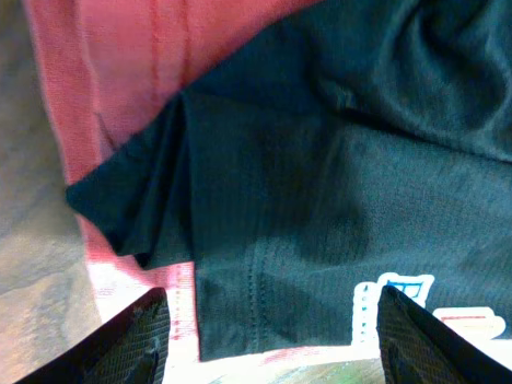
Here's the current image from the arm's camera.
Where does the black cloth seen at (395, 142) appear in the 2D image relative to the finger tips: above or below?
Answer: above
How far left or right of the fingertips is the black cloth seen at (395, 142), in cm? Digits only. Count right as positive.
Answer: 2.8
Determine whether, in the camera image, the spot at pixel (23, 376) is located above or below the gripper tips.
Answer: below
